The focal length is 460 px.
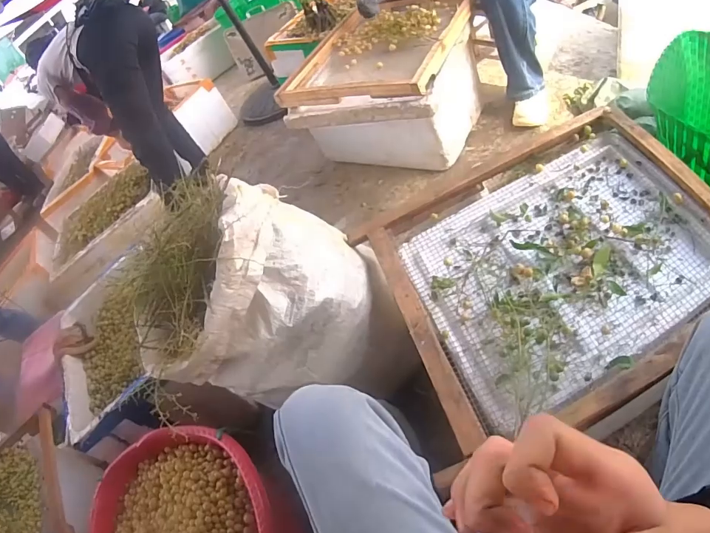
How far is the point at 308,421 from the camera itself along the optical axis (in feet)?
1.424

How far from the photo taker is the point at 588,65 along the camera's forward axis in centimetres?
158.5

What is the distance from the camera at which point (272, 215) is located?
0.653 metres

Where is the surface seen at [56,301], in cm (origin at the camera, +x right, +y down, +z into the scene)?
(-119.9, 12.6, 152.9)

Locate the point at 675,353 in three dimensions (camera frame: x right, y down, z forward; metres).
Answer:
(0.402, 0.105, 0.457)

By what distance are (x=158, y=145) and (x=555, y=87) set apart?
1.439 metres

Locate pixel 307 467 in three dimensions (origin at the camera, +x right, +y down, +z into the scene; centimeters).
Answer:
(-4.7, 19.5, 41.0)

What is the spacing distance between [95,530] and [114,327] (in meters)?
0.560

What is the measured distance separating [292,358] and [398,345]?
208 millimetres

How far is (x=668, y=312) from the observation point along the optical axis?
1.705 ft

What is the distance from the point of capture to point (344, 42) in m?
1.397

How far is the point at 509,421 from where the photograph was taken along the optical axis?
0.519 metres

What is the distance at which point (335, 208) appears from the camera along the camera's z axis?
154.7cm

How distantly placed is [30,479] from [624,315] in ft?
4.513

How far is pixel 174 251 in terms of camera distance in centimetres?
58.0

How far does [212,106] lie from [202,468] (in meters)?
1.849

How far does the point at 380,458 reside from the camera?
41.1cm
